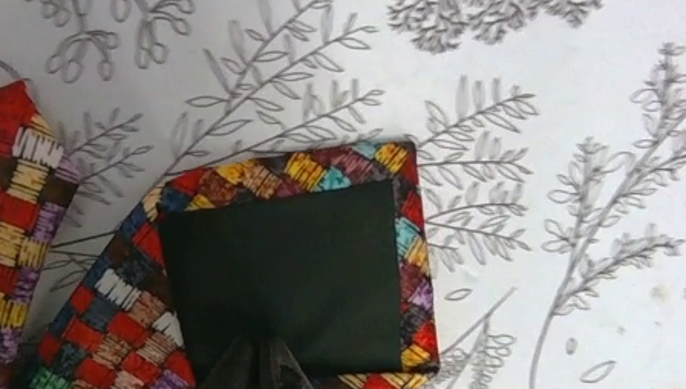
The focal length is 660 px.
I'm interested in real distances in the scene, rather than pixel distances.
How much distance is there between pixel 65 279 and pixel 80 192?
20mm

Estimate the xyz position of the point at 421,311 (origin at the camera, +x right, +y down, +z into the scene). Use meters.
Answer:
(0.017, 0.027, 0.151)

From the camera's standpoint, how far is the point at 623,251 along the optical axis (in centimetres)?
16.6

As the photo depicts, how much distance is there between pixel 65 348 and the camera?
0.134 metres

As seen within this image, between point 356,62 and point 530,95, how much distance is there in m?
0.040

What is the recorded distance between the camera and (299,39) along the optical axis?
13.9 centimetres

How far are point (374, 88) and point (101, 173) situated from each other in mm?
60

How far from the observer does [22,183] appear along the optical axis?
0.396ft

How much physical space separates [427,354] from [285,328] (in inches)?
1.36

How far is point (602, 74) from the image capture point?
0.512 feet

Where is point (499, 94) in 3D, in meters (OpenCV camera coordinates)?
(0.033, -0.021, 0.151)

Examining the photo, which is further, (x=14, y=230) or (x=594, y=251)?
(x=594, y=251)

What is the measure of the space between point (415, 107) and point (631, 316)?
77 mm

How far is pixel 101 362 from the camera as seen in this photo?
0.444 feet

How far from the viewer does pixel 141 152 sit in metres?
0.136

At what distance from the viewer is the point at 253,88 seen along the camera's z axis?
139 mm

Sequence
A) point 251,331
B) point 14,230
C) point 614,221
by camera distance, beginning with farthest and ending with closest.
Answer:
point 614,221 → point 251,331 → point 14,230

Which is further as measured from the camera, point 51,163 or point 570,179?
point 570,179

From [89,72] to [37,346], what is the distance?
2.33 inches

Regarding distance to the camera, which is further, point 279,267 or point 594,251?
point 594,251

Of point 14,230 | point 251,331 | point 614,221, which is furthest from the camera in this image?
point 614,221

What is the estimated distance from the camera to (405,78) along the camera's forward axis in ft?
0.479

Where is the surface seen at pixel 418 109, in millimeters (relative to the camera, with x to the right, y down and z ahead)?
(16, -18, 148)
